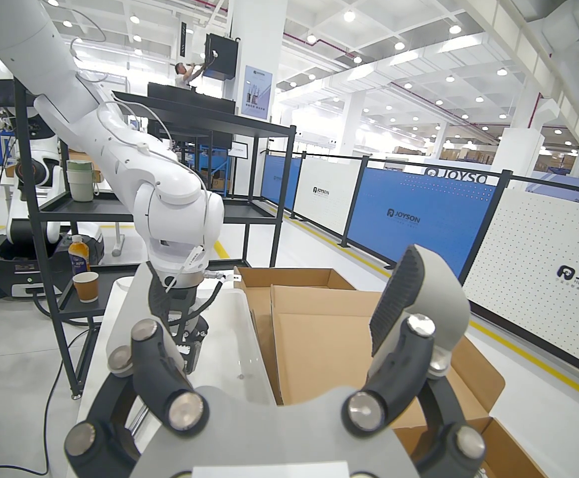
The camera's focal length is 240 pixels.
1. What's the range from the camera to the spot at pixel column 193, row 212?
31.7 cm
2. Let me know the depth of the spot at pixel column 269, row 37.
211.8 cm
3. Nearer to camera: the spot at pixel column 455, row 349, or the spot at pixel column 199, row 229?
the spot at pixel column 199, row 229
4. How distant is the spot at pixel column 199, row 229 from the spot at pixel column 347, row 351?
29.0 cm
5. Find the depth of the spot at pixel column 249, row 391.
37.0 cm
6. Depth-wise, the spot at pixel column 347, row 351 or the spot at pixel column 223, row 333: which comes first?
the spot at pixel column 347, row 351
